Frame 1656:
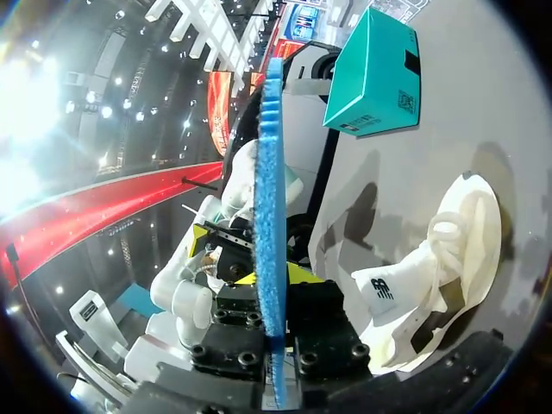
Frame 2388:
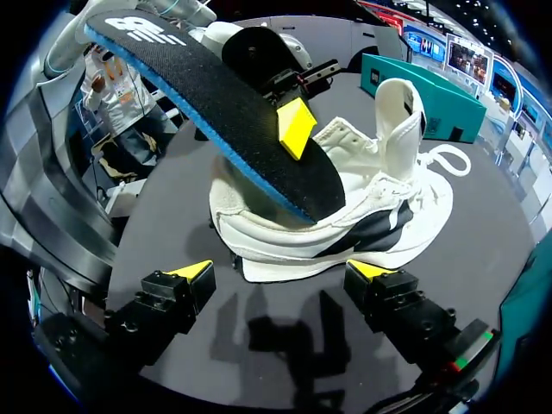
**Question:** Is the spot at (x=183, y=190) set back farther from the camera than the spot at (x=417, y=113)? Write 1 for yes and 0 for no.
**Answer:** 1

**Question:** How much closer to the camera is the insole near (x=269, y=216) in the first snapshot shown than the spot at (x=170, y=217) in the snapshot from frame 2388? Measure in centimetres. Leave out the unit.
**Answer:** 19.9

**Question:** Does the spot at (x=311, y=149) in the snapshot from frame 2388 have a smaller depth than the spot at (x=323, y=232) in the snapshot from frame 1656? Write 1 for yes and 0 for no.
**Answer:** 1

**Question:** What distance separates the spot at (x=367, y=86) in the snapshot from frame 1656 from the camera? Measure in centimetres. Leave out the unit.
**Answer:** 26.0

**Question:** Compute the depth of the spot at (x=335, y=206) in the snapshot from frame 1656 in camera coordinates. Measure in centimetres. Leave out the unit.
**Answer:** 72.9

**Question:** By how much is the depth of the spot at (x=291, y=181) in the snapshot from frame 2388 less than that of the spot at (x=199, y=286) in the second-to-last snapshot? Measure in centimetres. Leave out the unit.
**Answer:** 34.3

